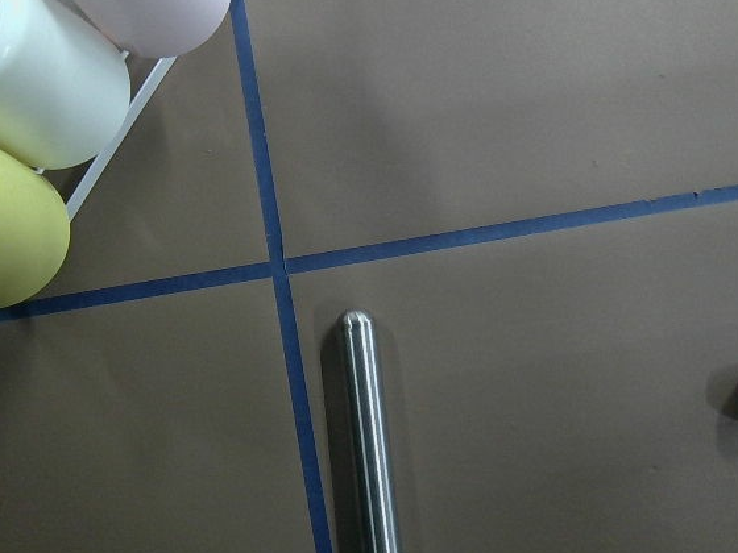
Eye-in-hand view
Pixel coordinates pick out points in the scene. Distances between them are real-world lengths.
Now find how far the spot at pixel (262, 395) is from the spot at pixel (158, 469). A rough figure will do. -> 76mm
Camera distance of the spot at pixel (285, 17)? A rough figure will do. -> 385mm
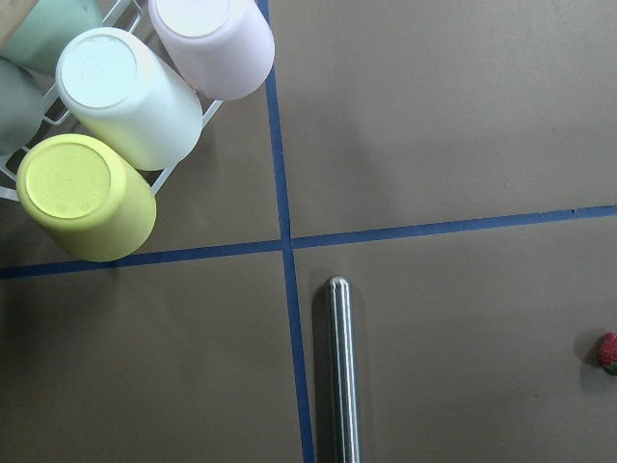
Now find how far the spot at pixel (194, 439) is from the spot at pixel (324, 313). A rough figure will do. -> 156mm
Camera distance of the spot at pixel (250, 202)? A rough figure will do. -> 408mm
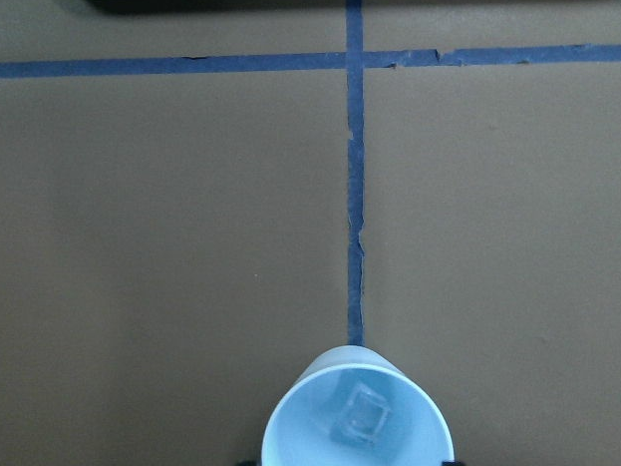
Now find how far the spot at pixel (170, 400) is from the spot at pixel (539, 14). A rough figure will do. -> 312mm
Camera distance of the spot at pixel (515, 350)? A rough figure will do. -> 264mm
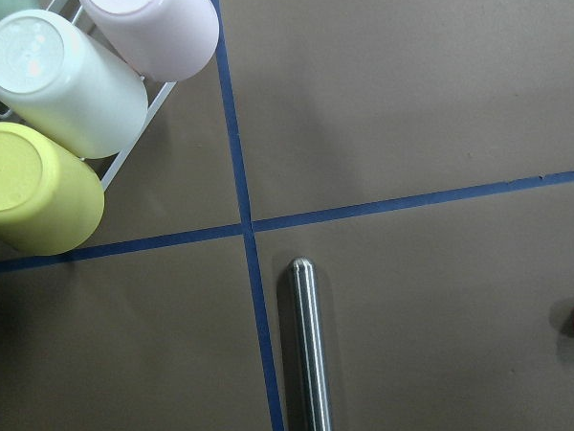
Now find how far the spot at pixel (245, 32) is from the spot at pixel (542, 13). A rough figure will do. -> 276mm
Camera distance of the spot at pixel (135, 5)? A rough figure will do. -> 250mm
